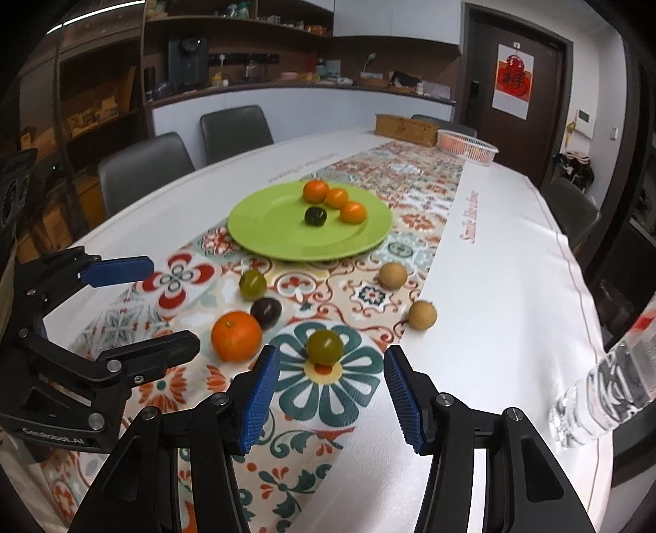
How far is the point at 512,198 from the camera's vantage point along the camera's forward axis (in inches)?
20.51

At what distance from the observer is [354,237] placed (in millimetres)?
299

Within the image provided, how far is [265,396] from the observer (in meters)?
0.095

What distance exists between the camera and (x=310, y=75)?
5.381ft

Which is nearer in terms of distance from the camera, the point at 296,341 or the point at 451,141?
the point at 296,341

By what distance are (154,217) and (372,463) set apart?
483 millimetres

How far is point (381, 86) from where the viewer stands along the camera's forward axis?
1.576m

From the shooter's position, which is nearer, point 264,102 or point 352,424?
point 352,424

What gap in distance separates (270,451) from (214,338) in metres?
0.091

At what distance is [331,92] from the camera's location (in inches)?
60.14

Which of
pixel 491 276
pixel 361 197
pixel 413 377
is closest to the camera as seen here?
pixel 413 377

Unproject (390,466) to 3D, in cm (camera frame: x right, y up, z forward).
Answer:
(3.9, -12.0, 13.0)

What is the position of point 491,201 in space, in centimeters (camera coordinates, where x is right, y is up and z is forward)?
(36.5, 18.5, 47.4)

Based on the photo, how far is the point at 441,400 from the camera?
76 mm

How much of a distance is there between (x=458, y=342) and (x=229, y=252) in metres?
0.269

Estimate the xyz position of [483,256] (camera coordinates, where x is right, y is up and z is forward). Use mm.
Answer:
(212, 36, 307)

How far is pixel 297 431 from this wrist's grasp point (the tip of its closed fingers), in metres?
0.070

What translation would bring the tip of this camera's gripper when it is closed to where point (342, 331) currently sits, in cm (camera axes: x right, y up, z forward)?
(0.8, -0.5, 8.2)

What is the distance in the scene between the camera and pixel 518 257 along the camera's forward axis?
31.4 centimetres

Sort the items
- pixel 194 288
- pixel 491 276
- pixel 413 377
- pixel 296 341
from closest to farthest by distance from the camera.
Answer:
pixel 413 377 → pixel 296 341 → pixel 194 288 → pixel 491 276

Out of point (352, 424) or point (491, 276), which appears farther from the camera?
point (491, 276)

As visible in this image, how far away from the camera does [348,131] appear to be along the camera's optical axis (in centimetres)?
96.9

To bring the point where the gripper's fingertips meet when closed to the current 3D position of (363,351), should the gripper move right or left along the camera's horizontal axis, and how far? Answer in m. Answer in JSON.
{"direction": "right", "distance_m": 0.024}

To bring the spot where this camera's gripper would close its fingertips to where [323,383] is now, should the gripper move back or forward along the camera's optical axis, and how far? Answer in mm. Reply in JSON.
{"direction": "forward", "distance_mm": 46}

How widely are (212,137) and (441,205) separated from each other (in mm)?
1004

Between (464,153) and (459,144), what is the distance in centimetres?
3.9

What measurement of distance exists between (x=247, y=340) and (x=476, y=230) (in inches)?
14.76
